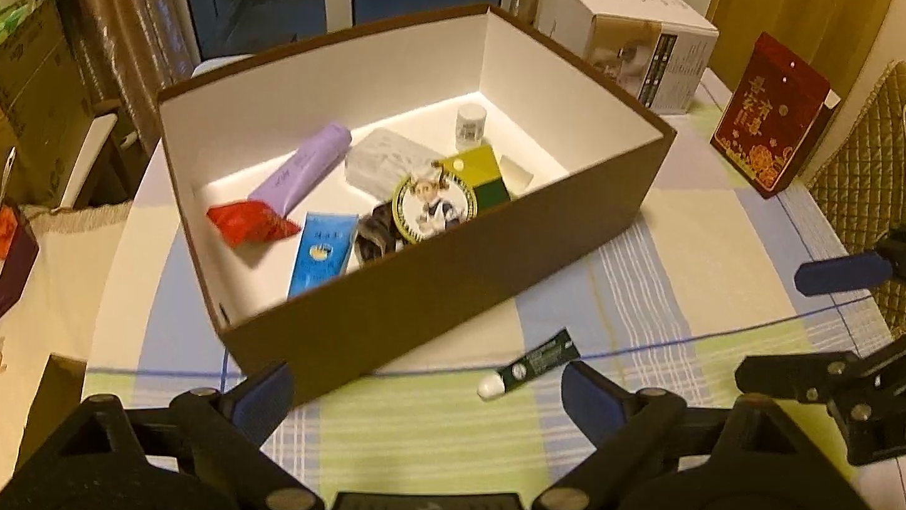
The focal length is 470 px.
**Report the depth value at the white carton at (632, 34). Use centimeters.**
41.5cm

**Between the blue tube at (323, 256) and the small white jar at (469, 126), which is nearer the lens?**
the blue tube

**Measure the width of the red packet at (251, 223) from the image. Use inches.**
1.4in

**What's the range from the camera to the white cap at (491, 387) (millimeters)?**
293mm

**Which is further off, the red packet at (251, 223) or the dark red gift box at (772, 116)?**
the dark red gift box

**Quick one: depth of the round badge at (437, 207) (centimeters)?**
34.4cm

